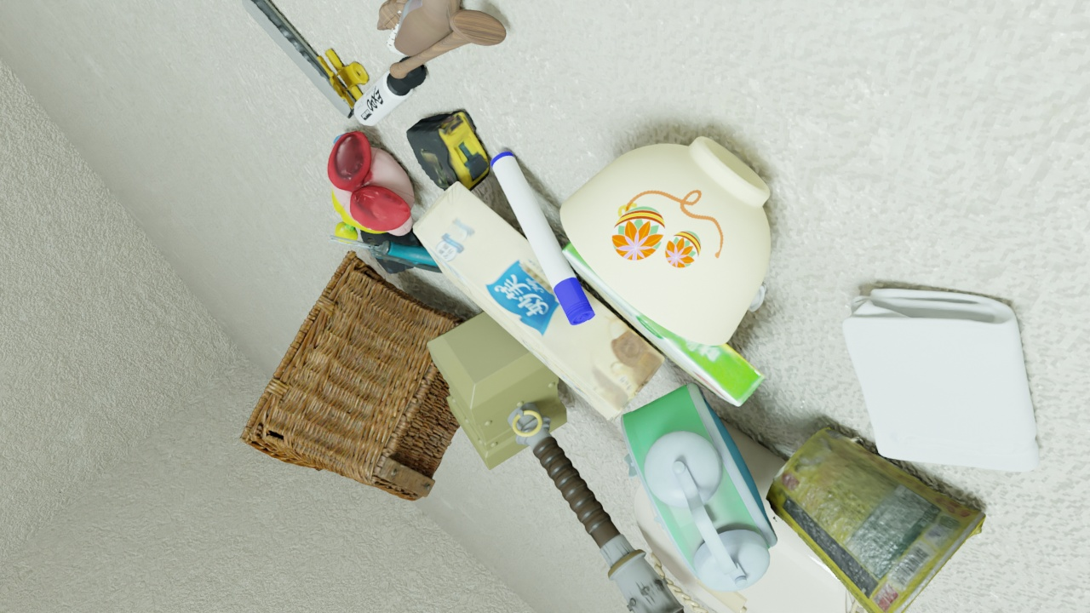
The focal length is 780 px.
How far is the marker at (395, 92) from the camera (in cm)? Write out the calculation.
Edge pixels: (361, 124), (423, 65)
True span parallel to the image plane ≈ 6.9 cm
Span in pixels = √((423 - 361)² + (124 - 65)²) = 86 px
Depth = focal length · true span / span in pixels = 780 · 6.9 / 86 = 62.6 cm
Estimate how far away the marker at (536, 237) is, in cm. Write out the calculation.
Edge pixels: (499, 152), (584, 322)
True span parallel to the image plane ≈ 13.6 cm
Span in pixels = √((584 - 499)² + (322 - 152)²) = 190 px
Depth = focal length · true span / span in pixels = 780 · 13.6 / 190 = 55.8 cm
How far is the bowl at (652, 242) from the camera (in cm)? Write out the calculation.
Edge pixels: (573, 192), (734, 333)
True span parallel to the image plane ≈ 11.4 cm
Span in pixels = √((734 - 573)² + (333 - 192)²) = 214 px
Depth = focal length · true span / span in pixels = 780 · 11.4 / 214 = 41.6 cm
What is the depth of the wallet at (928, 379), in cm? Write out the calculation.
Edge pixels: (854, 372), (1027, 372)
True span parallel to the image plane ≈ 9.1 cm
Span in pixels = 1027 - 854 = 173 px
Depth = focal length · true span / span in pixels = 780 · 9.1 / 173 = 41.0 cm
